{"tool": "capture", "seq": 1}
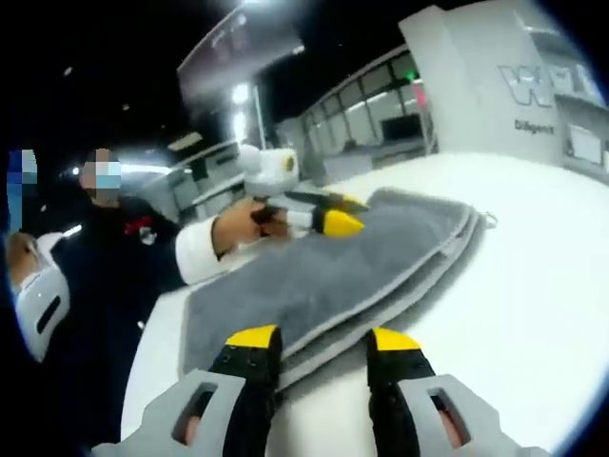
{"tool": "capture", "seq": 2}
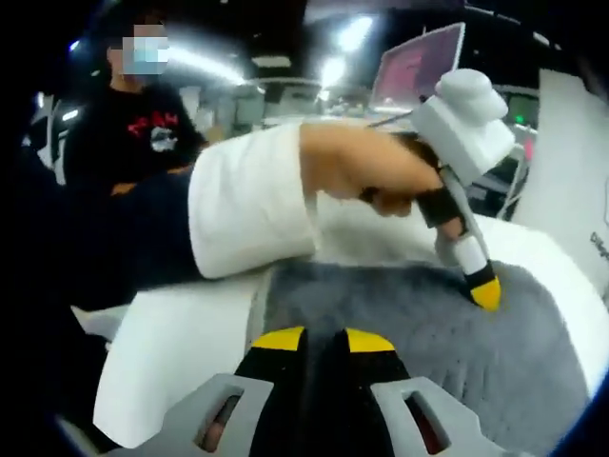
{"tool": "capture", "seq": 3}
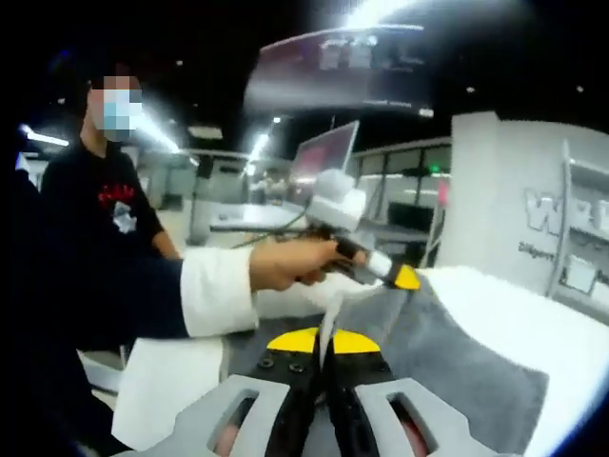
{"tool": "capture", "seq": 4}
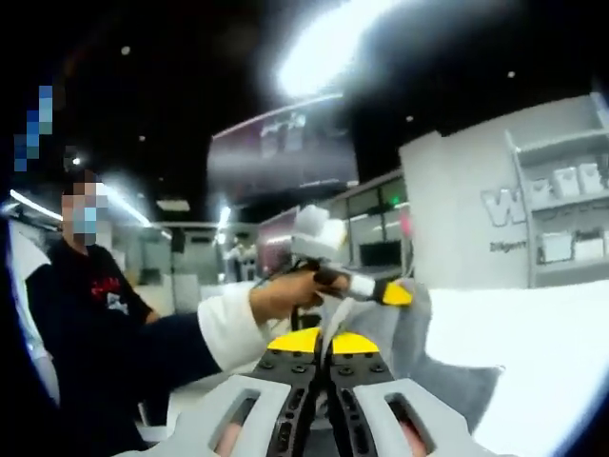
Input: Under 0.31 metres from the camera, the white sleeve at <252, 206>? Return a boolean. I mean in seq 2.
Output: True
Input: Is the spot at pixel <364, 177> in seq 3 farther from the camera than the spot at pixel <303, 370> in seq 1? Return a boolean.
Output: True
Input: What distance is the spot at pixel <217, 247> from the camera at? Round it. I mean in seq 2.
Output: 0.13 metres.
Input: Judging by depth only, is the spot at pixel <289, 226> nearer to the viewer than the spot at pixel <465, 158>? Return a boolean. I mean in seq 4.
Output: True
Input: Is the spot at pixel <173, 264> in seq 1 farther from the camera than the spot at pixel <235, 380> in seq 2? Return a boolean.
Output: True
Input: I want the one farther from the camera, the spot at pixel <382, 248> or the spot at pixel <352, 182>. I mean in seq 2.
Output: The spot at pixel <382, 248>.
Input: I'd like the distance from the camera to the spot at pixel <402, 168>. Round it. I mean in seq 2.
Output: 0.14 metres.
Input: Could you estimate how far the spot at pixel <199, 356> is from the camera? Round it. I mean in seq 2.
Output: 0.10 metres.
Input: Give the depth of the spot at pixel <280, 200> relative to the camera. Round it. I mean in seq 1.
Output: 0.28 metres.
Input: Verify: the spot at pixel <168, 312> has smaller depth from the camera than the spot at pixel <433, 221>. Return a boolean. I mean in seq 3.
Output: True
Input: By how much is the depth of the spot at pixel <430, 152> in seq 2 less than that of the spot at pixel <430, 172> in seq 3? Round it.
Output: 2.93 metres.
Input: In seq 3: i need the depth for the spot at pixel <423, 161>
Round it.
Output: 3.17 metres.
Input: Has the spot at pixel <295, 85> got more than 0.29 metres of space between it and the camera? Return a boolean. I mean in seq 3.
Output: True
